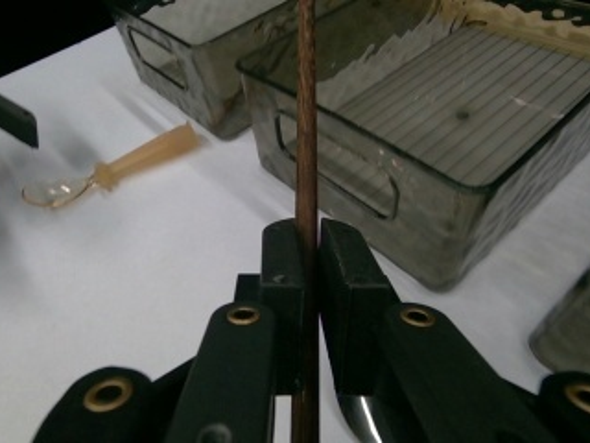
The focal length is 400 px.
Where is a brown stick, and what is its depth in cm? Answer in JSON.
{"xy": [306, 397], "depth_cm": 8.0}
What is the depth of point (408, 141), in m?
0.274
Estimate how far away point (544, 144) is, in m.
0.154
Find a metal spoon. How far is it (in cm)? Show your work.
Location: (48, 194)
Opposite edges: (30, 202), (197, 137)
Apparent span = √((197 − 30)² + (202 − 137)²) = 179 px
Actual span ≈ 13.3 cm
Distance = focal length × actual span ÷ apparent span = 400 × 13.3 ÷ 179 = 29.7 cm
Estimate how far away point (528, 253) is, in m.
0.207
